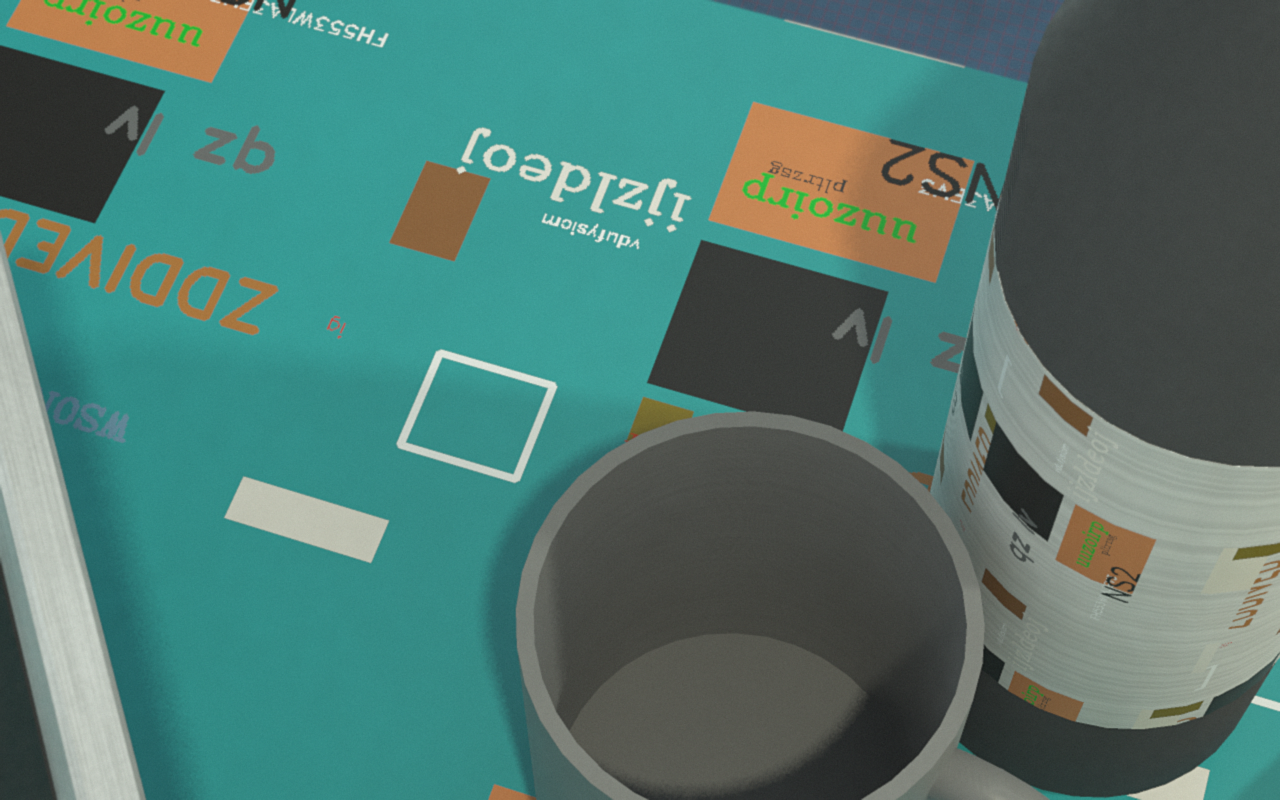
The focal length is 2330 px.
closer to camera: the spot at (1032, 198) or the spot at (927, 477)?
the spot at (1032, 198)

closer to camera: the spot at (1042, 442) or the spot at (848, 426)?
the spot at (1042, 442)

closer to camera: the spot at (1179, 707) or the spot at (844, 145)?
the spot at (1179, 707)

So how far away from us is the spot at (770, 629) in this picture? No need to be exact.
492 mm

